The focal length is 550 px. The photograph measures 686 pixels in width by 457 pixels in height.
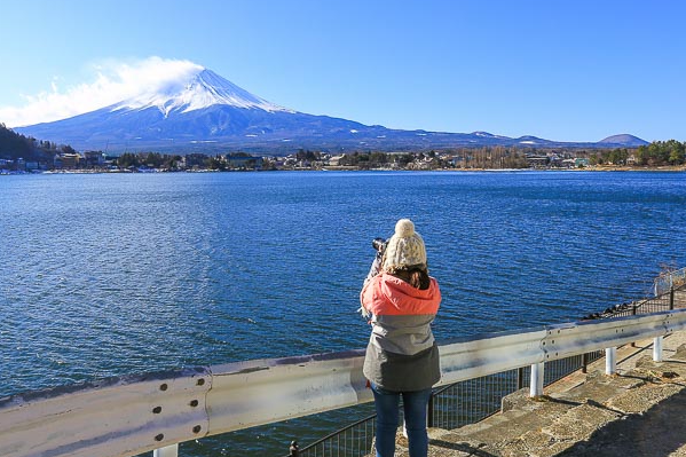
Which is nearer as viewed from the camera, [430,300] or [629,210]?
[430,300]

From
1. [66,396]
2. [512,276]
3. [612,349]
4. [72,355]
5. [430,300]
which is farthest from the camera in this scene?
[512,276]

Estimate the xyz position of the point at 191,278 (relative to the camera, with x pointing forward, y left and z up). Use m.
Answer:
(26.02, 7.24, -2.40)

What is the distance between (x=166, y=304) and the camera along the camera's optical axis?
21074mm

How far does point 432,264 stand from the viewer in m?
28.2

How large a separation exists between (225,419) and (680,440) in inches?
166

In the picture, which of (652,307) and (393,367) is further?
(652,307)

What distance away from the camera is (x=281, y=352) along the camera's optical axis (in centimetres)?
1553

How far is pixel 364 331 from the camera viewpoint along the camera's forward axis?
17236mm

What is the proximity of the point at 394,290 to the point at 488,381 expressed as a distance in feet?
34.0

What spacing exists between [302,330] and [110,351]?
226 inches

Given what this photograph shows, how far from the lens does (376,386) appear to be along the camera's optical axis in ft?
13.5

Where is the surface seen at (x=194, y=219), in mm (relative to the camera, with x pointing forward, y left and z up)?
(54579, 15051, 929)

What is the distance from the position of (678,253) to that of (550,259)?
30.8 ft

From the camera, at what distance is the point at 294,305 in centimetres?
2076

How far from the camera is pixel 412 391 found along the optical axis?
4.03 metres

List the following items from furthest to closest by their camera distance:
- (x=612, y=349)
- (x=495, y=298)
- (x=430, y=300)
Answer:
1. (x=495, y=298)
2. (x=612, y=349)
3. (x=430, y=300)

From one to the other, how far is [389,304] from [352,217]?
5212 cm

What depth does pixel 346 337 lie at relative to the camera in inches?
658

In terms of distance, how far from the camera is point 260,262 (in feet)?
98.8

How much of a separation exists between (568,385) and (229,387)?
25.1ft

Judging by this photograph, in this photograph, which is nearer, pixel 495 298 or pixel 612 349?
pixel 612 349

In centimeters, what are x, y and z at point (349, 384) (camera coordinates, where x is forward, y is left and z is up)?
(441, -5, -122)
